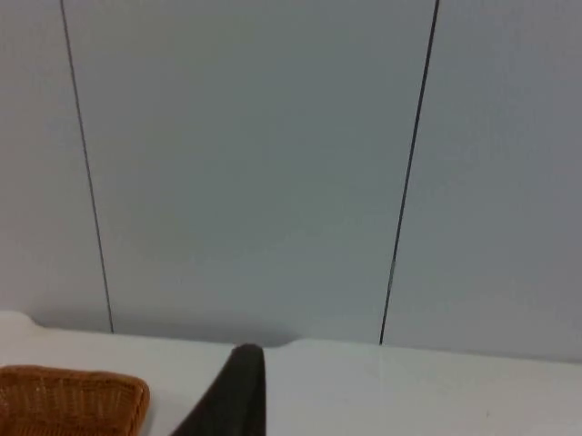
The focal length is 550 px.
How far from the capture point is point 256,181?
68.9 cm

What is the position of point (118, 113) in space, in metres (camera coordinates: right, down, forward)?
(-0.202, -0.142, 0.658)

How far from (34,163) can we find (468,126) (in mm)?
529

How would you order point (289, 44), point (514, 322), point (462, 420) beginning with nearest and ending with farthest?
point (289, 44), point (462, 420), point (514, 322)

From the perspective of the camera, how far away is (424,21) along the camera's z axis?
575 mm

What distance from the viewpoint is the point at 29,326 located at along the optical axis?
821 millimetres

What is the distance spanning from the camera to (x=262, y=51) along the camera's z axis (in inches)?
23.81

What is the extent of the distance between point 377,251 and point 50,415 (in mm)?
443

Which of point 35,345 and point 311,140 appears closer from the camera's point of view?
point 311,140

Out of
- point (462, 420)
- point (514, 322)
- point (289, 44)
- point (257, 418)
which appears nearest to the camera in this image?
point (257, 418)

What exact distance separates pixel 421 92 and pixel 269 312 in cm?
37.2

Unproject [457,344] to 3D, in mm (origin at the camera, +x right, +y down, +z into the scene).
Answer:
(241, 160, 800)

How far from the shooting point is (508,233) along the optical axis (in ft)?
2.286

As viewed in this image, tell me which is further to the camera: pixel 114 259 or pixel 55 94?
pixel 114 259

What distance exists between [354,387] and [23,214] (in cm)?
49.6

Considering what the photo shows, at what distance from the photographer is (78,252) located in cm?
77.1

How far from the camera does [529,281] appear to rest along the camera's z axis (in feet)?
2.399

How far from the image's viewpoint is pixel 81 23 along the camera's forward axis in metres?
0.606

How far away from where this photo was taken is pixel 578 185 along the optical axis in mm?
654

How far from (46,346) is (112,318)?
0.095m

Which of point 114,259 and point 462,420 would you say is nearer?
point 462,420

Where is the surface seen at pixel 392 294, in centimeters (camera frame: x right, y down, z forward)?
(14.1, 8.4, 76.4)

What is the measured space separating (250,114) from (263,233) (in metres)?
0.164
